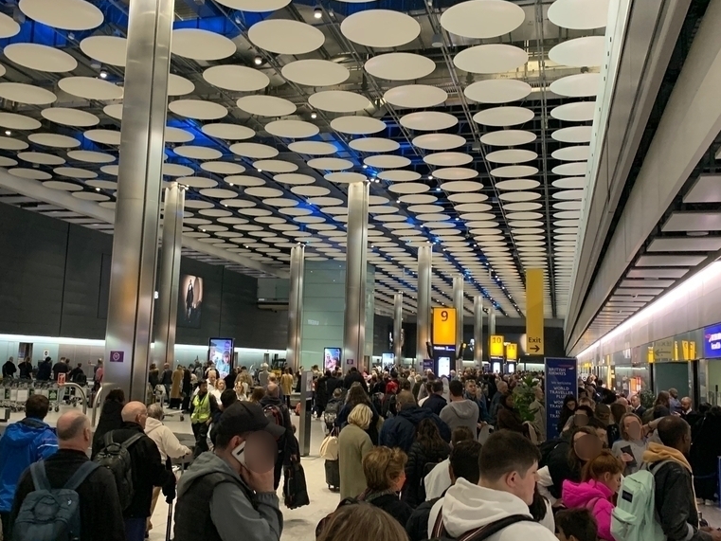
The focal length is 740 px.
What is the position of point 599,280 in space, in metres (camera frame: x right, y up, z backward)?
(6.45, -0.28, -20.38)

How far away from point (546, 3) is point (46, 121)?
517 inches

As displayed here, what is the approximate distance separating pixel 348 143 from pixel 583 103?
6.47 m

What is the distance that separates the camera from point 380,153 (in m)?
19.7

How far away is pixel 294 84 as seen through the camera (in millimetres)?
15659

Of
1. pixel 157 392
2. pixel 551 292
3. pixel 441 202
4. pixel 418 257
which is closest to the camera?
pixel 157 392

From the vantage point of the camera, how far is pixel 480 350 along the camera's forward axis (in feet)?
179

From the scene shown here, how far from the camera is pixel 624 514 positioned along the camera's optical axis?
424 cm

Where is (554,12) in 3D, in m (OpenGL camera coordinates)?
(2.67, 3.55, -10.30)

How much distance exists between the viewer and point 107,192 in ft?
86.3

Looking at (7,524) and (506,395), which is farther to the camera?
(506,395)

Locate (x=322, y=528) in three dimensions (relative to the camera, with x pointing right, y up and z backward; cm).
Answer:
(-9, -61, -177)

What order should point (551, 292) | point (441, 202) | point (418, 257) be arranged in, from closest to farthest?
point (441, 202)
point (418, 257)
point (551, 292)

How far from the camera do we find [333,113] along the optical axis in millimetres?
17358

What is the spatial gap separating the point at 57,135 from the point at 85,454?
16455 millimetres

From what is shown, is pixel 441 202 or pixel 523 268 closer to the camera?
pixel 441 202

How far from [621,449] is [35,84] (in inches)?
561

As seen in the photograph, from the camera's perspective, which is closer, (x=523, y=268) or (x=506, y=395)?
(x=506, y=395)

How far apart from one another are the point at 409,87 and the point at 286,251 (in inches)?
1068

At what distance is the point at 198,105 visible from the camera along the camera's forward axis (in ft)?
50.3

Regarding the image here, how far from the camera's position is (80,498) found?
11.2 ft

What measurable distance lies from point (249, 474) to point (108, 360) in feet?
26.0

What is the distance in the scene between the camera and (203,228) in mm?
33695
